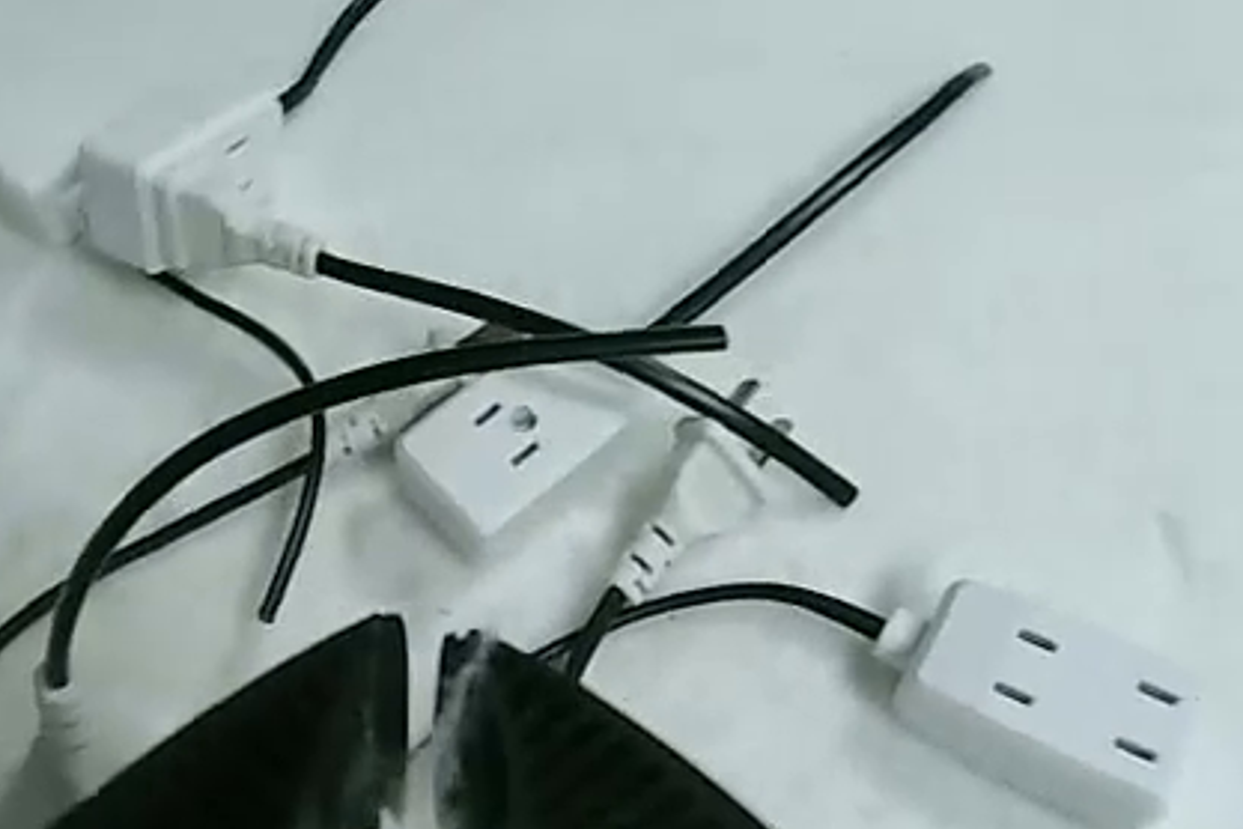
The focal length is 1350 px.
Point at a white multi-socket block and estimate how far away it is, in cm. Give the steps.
Pixel: (1038, 696)
Endpoints: (1010, 785), (1089, 627)
Size in pixels = √((1089 - 1010)² + (785 - 627)²) = 177 px
Actual size ≈ 3.2 cm
Distance = focal length · actual size / size in pixels = 1350 · 3.2 / 177 = 24.4 cm
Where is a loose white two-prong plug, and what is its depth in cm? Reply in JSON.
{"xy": [716, 466], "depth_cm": 26.3}
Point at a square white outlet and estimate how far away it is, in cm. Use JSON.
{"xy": [499, 457], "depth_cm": 26.4}
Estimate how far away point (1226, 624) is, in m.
0.258
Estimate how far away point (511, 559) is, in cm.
27.7
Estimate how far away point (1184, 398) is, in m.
0.278
